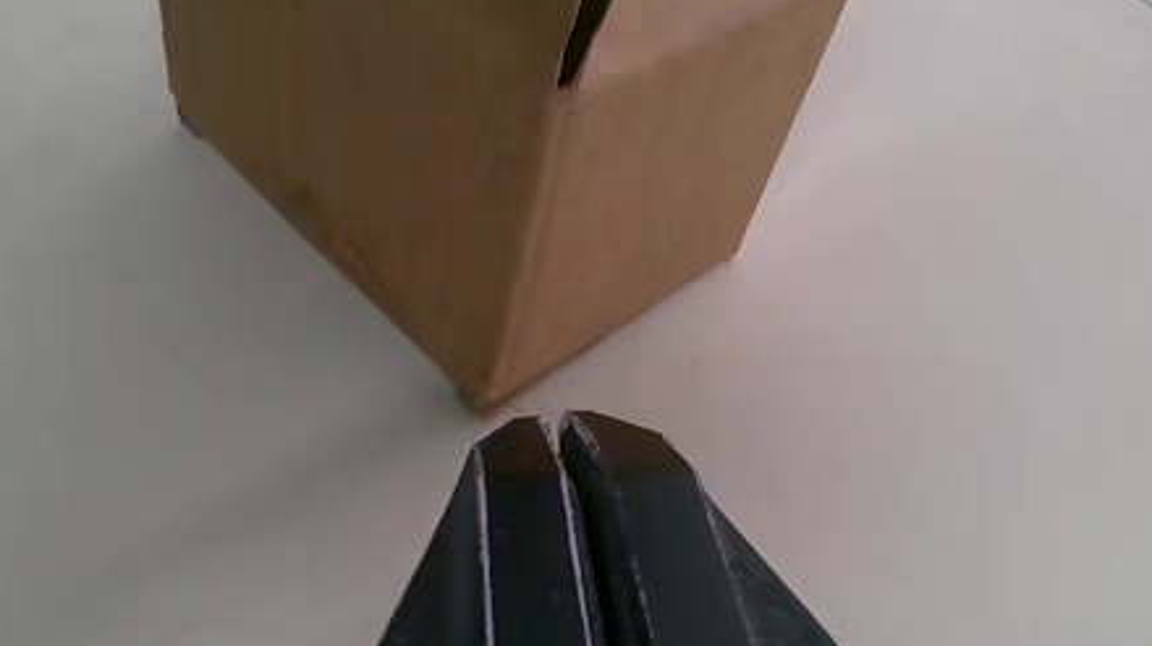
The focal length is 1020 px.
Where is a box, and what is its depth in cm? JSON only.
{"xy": [501, 27], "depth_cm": 13.6}
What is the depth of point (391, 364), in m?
0.179
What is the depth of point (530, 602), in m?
0.066
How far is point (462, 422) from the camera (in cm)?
17.2
